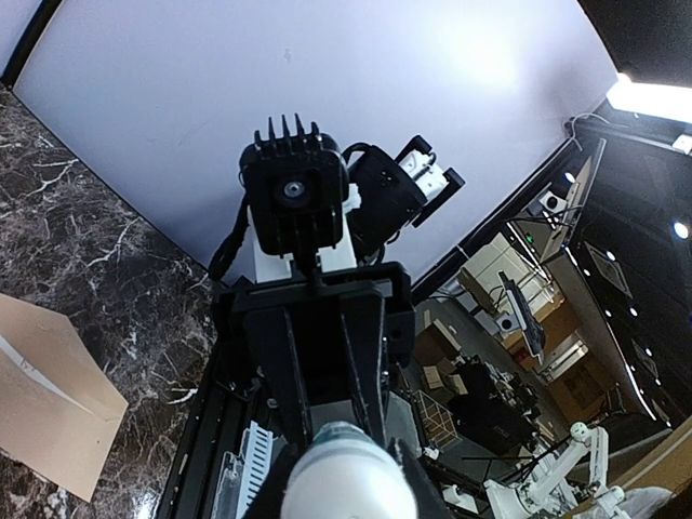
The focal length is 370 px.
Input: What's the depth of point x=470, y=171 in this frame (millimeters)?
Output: Around 682 millimeters.
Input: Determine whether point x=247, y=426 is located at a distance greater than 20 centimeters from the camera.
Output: Yes.
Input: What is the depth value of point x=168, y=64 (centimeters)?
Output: Around 58.0 centimeters.
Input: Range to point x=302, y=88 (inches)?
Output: Around 24.2 inches.
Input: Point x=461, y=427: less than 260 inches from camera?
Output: Yes.
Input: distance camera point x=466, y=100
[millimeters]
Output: Around 626 millimeters.
